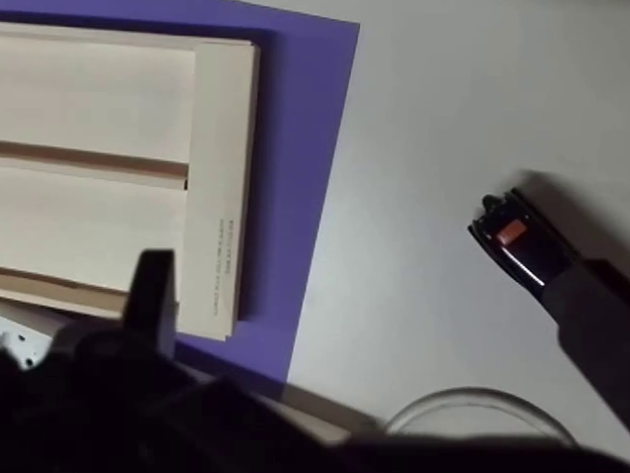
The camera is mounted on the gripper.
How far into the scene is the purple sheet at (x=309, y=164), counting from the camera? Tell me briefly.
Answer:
Around 45.1 centimeters.
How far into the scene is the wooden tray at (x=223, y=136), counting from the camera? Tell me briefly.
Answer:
Around 42.9 centimeters.
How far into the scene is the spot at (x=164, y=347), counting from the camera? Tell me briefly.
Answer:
Around 13.6 centimeters.
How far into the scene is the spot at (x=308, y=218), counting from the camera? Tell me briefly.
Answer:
Around 45.9 centimeters.
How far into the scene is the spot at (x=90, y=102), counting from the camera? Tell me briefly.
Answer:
Around 46.0 centimeters.
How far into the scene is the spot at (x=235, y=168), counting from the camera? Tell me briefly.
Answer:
Around 43.2 centimeters.
